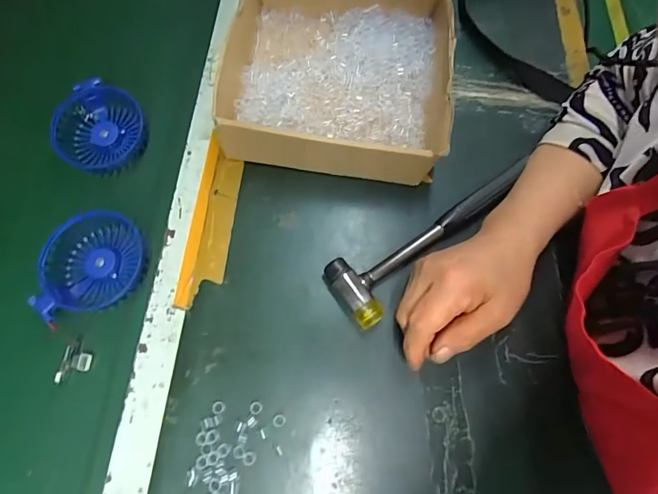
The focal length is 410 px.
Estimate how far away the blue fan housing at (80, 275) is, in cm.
38.1
